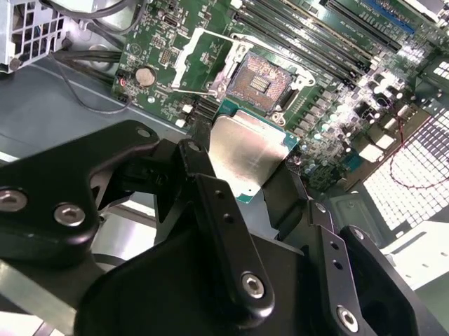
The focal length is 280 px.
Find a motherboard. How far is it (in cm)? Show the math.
Pixel: (327, 73)
Opposite edges: (115, 95), (416, 95)
Size in the image = 416 − 115 = 301 px
Real size ≈ 33.1 cm
Depth = focal length × real size ÷ size in the image = 280 × 33.1 ÷ 301 = 30.8 cm
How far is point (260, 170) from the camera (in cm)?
15.0
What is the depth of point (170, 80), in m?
0.303
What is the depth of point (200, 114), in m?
0.322
